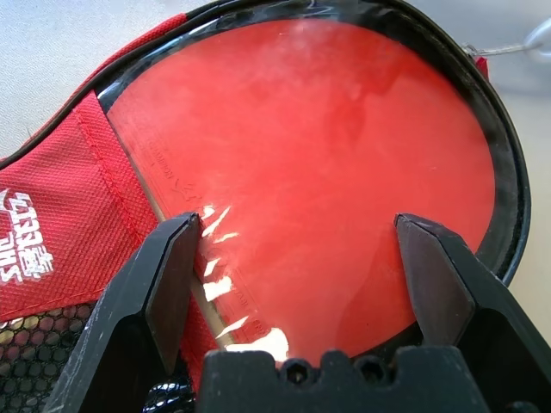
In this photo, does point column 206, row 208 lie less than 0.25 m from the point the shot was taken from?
yep
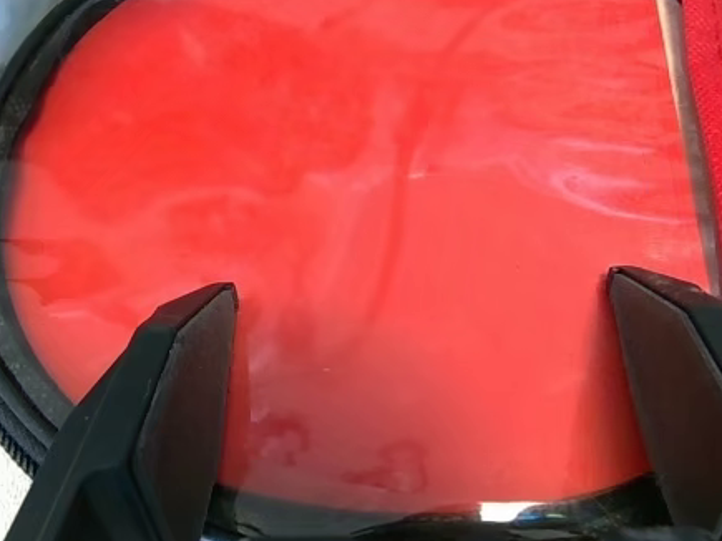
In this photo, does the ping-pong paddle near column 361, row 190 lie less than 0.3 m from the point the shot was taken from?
yep
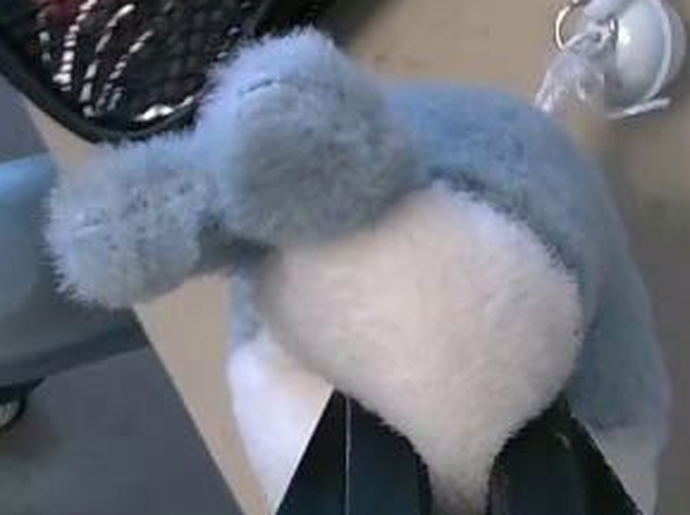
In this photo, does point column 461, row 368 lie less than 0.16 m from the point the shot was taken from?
yep
